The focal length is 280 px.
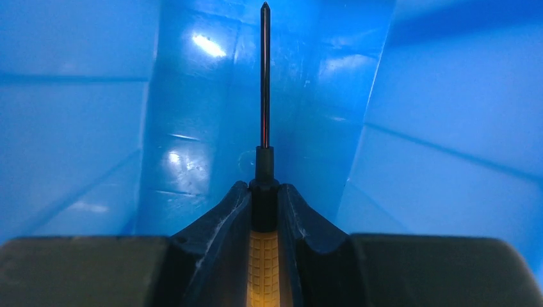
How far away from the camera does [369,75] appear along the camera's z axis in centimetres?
16.4

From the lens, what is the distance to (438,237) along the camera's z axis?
3.4 centimetres

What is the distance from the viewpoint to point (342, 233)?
7.8 cm

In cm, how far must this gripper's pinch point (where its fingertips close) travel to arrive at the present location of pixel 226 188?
3.1

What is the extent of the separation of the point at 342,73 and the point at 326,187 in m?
0.071

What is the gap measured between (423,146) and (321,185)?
70 mm

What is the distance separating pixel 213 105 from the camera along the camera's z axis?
0.157 m

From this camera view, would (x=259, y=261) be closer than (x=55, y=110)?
No

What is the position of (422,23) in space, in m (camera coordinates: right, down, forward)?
(0.075, -0.063, 0.134)

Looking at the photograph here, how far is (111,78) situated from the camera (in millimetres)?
107

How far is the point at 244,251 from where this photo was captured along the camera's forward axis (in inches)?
3.79

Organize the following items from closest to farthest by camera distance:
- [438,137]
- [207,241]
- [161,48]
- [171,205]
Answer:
[207,241], [438,137], [161,48], [171,205]

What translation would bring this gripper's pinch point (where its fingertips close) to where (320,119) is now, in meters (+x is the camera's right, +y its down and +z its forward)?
(0.034, -0.038, 0.018)

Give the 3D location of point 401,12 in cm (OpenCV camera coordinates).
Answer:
(7.2, -7.7, 15.0)

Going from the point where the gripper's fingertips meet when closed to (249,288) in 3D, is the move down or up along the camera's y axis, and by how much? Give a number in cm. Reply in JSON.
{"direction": "down", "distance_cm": 4.4}

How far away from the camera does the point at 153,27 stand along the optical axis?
13.8 cm

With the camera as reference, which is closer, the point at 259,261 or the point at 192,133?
the point at 259,261

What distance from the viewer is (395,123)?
143 millimetres

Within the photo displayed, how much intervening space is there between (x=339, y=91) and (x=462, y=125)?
7.2cm

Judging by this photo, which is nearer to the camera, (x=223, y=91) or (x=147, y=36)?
(x=147, y=36)

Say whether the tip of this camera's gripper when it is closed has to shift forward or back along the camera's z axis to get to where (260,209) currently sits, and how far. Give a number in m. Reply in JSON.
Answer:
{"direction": "back", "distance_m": 0.024}

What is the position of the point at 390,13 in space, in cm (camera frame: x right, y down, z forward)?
(6.9, -8.0, 15.7)

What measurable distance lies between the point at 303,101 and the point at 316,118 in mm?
13

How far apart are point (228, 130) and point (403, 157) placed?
94 millimetres

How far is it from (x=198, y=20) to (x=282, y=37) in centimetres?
4.6

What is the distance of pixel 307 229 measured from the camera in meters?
0.081

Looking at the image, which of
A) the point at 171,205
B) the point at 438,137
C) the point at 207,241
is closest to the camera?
the point at 207,241
